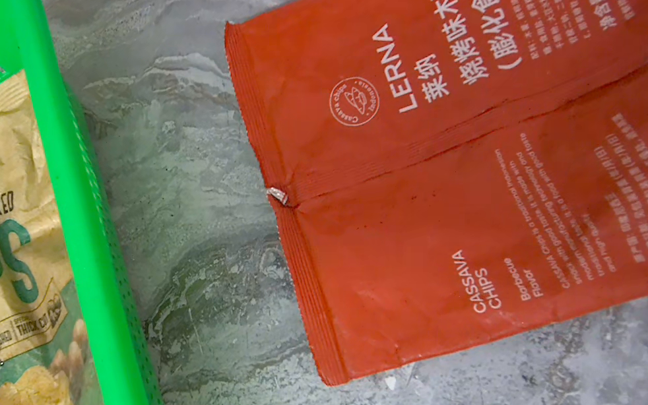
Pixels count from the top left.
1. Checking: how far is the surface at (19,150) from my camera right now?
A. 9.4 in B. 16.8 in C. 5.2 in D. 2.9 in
A. 9.4 in
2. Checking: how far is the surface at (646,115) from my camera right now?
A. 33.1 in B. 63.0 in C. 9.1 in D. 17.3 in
C. 9.1 in
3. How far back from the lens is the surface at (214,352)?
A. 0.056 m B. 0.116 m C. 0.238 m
C. 0.238 m
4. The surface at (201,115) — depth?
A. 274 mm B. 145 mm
A. 274 mm
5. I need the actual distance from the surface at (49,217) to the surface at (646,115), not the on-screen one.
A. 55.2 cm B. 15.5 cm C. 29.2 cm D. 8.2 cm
C. 29.2 cm
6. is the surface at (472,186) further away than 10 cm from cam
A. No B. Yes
B. Yes
